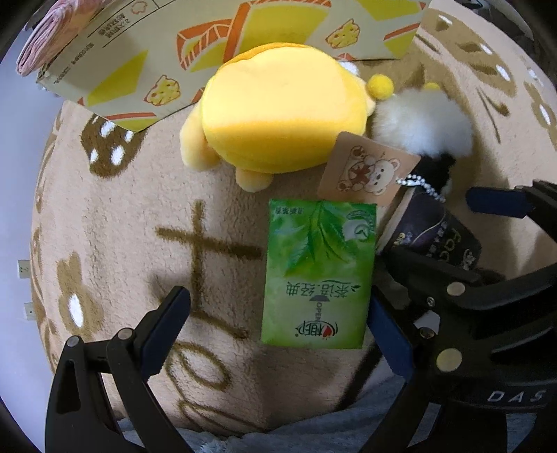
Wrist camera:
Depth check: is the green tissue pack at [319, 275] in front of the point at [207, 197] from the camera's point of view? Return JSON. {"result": true}
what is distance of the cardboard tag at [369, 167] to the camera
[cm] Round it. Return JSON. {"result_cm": 9}
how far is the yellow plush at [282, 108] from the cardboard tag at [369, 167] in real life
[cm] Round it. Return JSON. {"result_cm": 5}
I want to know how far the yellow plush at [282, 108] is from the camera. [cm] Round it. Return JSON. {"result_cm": 8}
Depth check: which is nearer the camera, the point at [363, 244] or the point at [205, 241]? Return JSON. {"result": "point at [363, 244]"}
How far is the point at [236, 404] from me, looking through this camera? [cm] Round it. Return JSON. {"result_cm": 12}
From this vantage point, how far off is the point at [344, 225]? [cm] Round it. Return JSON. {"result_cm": 9}
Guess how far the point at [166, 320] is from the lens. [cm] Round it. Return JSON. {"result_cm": 8}
